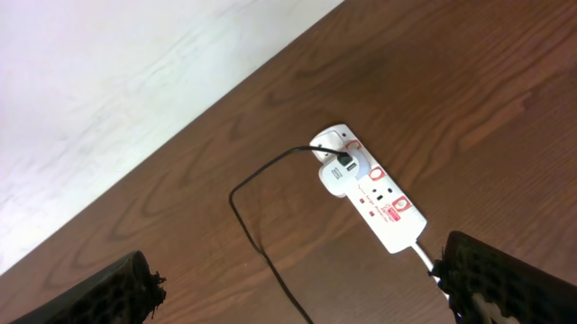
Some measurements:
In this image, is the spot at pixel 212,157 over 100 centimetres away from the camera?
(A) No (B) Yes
A
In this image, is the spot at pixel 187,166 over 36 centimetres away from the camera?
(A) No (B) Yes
B
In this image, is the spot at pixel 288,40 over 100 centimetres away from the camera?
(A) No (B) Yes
A
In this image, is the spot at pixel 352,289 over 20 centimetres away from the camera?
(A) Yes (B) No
A
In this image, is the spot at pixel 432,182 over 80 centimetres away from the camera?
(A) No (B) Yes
A
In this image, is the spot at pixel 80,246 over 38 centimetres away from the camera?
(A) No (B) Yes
B
